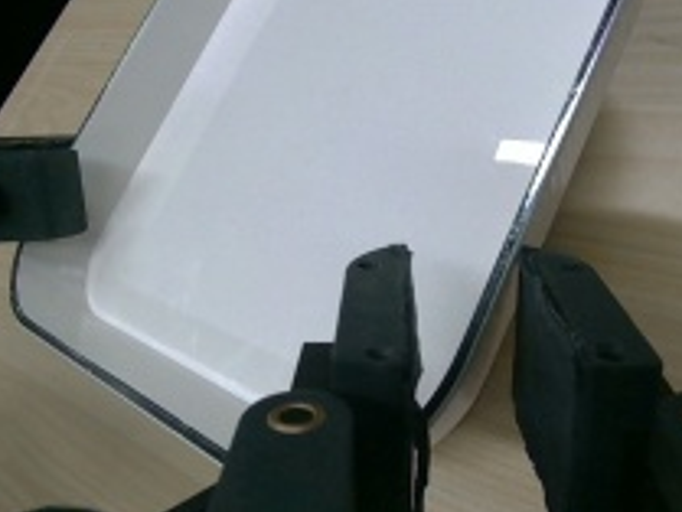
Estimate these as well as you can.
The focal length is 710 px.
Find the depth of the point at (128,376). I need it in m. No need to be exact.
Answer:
0.18 meters
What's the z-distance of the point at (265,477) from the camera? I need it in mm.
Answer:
61 millimeters
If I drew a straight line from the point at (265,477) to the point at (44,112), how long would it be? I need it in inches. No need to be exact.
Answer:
19 inches
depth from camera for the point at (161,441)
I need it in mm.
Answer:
276 millimeters
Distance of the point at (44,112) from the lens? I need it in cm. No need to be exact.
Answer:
48 centimeters
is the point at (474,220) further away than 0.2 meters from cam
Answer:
no
